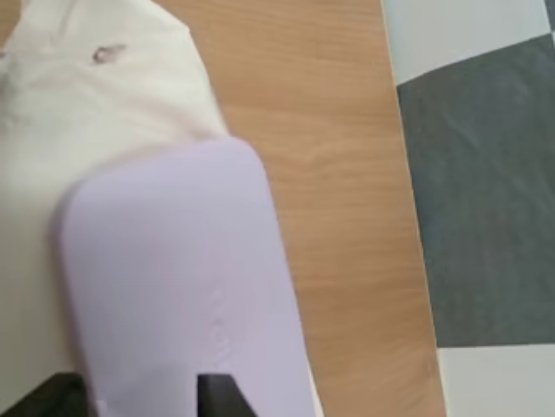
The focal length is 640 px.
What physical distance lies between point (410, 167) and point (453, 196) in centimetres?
3.1

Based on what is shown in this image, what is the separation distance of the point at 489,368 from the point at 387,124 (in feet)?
0.48

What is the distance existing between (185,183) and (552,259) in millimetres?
250

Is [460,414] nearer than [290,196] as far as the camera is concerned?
No

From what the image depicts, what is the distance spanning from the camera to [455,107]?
0.37 m

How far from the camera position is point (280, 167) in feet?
1.00

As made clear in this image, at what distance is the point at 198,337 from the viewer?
0.483 ft

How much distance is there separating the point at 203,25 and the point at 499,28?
16.6cm

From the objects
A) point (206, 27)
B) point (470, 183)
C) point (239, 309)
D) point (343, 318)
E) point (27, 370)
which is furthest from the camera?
point (470, 183)

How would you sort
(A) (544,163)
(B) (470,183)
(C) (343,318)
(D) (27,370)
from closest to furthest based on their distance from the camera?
1. (D) (27,370)
2. (C) (343,318)
3. (A) (544,163)
4. (B) (470,183)

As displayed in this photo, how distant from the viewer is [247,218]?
16.4 cm

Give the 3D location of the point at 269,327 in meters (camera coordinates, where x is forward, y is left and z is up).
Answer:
(0.169, 0.002, -0.032)

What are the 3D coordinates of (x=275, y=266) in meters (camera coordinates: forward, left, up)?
(0.173, 0.001, -0.016)

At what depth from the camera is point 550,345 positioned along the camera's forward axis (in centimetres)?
33.3

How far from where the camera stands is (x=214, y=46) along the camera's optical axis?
0.949ft

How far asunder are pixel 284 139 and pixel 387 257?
92 millimetres

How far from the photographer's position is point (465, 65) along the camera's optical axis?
0.36m

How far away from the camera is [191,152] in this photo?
15.3cm

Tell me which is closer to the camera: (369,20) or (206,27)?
(206,27)

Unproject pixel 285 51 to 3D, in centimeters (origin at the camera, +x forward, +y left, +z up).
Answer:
(32.4, -0.4, 7.8)

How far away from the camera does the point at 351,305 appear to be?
32.4cm

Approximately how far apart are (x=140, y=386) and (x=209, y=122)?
0.227 feet
